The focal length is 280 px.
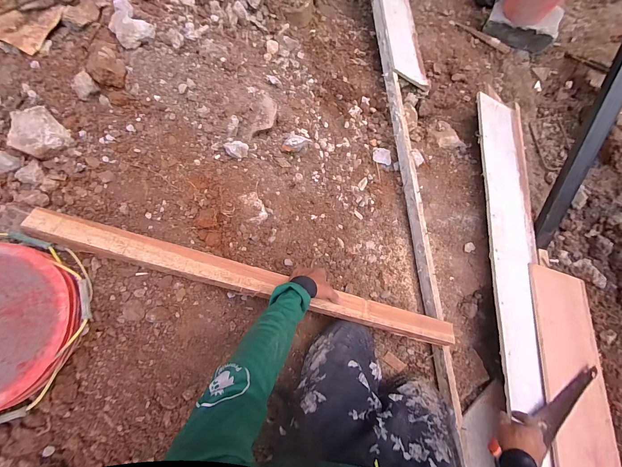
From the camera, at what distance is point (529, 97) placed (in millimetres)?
1291

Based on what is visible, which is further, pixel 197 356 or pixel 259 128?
pixel 259 128

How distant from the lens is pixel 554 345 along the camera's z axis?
2.780ft

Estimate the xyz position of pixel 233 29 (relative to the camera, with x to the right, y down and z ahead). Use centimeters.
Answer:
(-25.2, -66.2, 90.0)

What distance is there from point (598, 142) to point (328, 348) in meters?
1.039

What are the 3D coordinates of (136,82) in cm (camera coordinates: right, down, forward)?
(-42.6, -36.8, 67.6)

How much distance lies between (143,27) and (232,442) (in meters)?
0.878

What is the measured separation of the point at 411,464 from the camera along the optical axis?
526mm

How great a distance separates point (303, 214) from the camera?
35.32 inches

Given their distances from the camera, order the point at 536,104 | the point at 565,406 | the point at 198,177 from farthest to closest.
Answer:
the point at 536,104, the point at 565,406, the point at 198,177

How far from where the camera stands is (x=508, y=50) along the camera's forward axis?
4.471 feet

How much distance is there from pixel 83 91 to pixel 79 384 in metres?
0.639

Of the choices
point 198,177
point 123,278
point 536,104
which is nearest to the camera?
point 123,278

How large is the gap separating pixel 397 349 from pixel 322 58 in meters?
1.043

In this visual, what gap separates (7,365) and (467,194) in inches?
48.46

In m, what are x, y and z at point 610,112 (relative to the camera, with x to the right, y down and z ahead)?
(0.894, -0.360, 0.828)

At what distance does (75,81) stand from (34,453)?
2.500 feet

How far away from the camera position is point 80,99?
2.132 ft

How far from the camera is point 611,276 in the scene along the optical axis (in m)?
1.001

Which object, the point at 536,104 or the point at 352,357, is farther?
the point at 536,104

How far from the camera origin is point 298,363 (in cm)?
72.6

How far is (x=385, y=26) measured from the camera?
42.90 inches

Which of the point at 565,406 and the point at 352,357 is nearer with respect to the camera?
the point at 352,357
